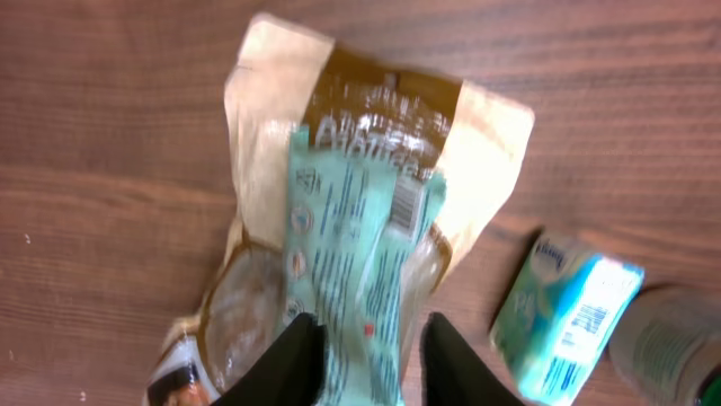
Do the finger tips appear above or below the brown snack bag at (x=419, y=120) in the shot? Below
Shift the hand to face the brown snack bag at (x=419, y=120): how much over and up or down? Right by 2.9 centimetres and up by 3.0 centimetres
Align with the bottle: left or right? Right
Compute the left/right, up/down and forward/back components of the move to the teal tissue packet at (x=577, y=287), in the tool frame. Right by 9.3 centimetres, down by 2.8 centimetres and forward by 5.4 centimetres
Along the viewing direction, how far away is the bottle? 17.3 centimetres
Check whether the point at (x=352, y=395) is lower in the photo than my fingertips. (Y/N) Y
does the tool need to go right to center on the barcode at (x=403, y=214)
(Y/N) Y
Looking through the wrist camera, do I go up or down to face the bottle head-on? Down
